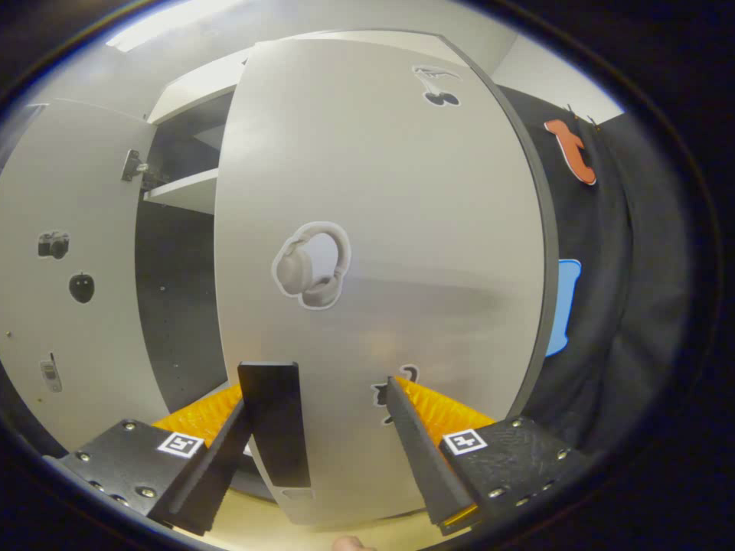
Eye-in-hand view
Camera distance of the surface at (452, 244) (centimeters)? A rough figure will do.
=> Approx. 15 cm
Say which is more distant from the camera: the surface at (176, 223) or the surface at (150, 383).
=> The surface at (176, 223)
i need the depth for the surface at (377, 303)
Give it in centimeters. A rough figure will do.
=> Approx. 15 cm
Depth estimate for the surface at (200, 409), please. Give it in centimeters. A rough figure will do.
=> Approx. 8 cm
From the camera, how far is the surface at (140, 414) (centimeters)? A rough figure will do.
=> Approx. 18 cm
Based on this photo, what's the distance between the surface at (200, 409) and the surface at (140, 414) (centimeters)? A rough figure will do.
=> Approx. 29 cm
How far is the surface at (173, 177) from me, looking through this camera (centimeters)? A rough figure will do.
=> Approx. 29 cm
